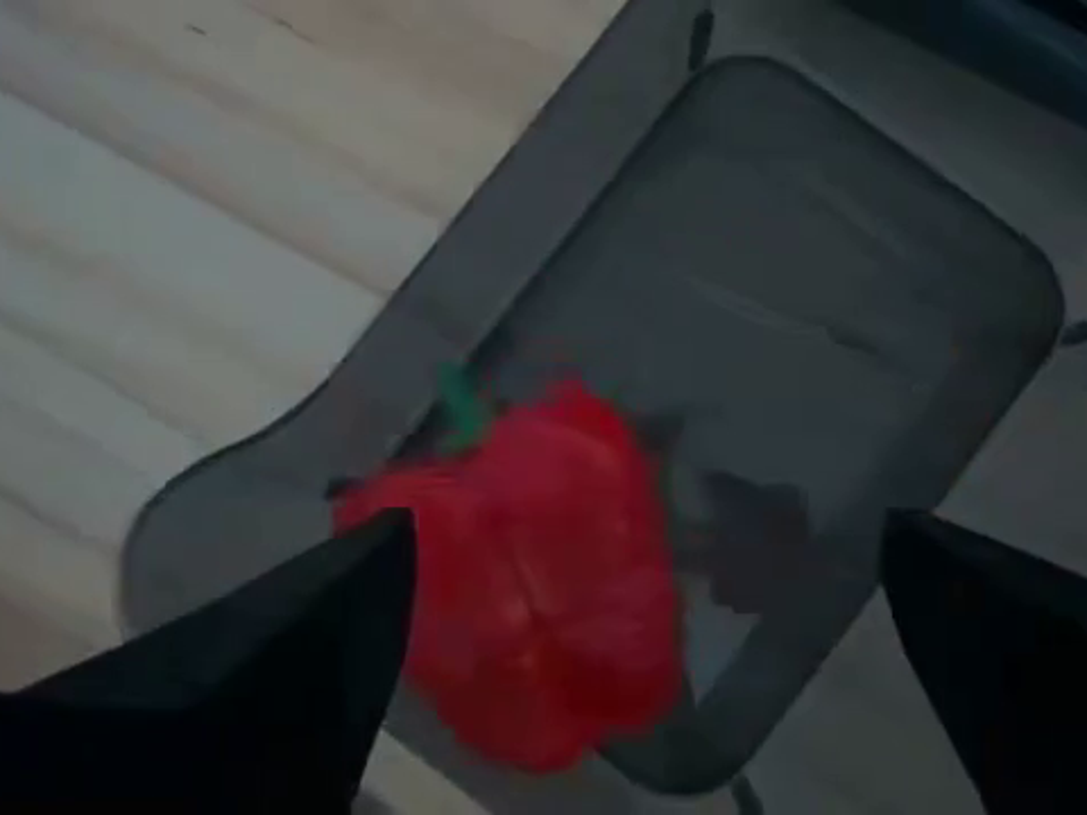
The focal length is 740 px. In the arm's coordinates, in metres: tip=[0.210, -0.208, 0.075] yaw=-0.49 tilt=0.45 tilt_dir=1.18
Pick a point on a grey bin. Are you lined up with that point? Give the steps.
Grey bin: at (852, 295)
Where the gripper would land: (653, 529)
Offset right in the picture ~ 0.055 m
Offset up in the picture ~ 0.056 m
Picture right, in the arm's axes = (cos(yaw), sin(yaw)) = (cos(-0.49), sin(-0.49)) = (0.882, -0.471)
Picture up, in the arm's axes = (-sin(yaw), cos(yaw)) = (0.471, 0.882)
Move = offset right * picture right + offset up * picture up = 0.055 * (0.882, -0.471) + 0.056 * (0.471, 0.882) = (0.075, 0.023) m
Goal = tip + move = (0.210, -0.208) + (0.075, 0.023) = (0.285, -0.185) m
Length of the move = sqrt(0.075**2 + 0.023**2) = 0.078 m
Lined up (within 0.02 m)? 0.078 >= 0.02, so no
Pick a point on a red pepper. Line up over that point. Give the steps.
Red pepper: at (526, 576)
Where the gripper would land: (653, 529)
Offset right in the picture ~ -0.023 m
Offset up in the picture ~ -0.009 m
Picture right, in the arm's axes = (cos(yaw), sin(yaw)) = (cos(-0.49), sin(-0.49)) = (0.882, -0.471)
Picture up, in the arm's axes = (-sin(yaw), cos(yaw)) = (0.471, 0.882)
Move = offset right * picture right + offset up * picture up = -0.023 * (0.882, -0.471) + (-0.009) * (0.471, 0.882) = (-0.025, 0.003) m
Goal = tip + move = (0.210, -0.208) + (-0.025, 0.003) = (0.185, -0.205) m
Length of the move = sqrt((-0.025)**2 + 0.003**2) = 0.025 m
Lined up to begin with (within 0.02 m)? 0.025 >= 0.02, so no
